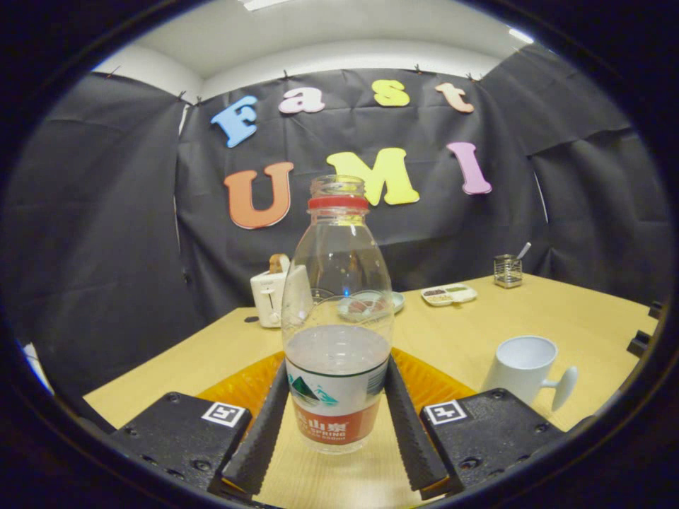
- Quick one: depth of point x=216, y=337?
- I'd say 0.534 meters.
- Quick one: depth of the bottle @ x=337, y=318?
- I'd say 0.101 meters.
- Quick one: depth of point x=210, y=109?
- I'd say 0.863 meters.
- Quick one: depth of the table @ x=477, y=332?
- I'd say 0.383 meters.
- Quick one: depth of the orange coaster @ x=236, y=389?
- I'd say 0.085 meters.
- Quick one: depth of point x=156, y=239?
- I'd say 0.711 meters.
